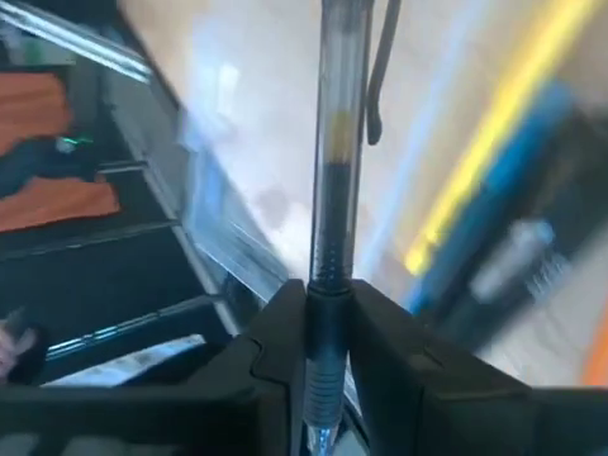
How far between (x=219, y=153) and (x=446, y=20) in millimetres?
218

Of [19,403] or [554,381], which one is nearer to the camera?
[19,403]

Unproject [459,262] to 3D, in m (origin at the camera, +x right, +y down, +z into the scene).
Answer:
(0.066, 0.015, 0.176)

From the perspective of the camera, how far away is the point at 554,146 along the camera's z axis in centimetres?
14.1

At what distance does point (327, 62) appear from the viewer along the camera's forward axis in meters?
0.08

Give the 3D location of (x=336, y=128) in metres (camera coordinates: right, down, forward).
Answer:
(0.006, -0.020, 0.082)

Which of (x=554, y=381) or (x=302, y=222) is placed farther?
(x=302, y=222)

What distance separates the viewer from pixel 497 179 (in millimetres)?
157

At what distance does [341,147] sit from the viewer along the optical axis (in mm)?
82

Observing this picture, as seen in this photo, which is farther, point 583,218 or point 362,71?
point 583,218

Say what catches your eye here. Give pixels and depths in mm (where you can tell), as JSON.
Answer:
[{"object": "clear pen", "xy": [335, 165]}, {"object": "yellow pencil", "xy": [506, 127], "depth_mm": 150}, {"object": "blue pen", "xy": [502, 172], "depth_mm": 155}]

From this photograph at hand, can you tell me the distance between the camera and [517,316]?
0.558ft

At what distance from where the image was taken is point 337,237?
8.8cm

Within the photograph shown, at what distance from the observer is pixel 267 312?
79mm

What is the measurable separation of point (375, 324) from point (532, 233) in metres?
0.10

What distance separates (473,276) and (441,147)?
0.06 m

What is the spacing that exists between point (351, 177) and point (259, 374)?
44 millimetres

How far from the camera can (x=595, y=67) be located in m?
0.13
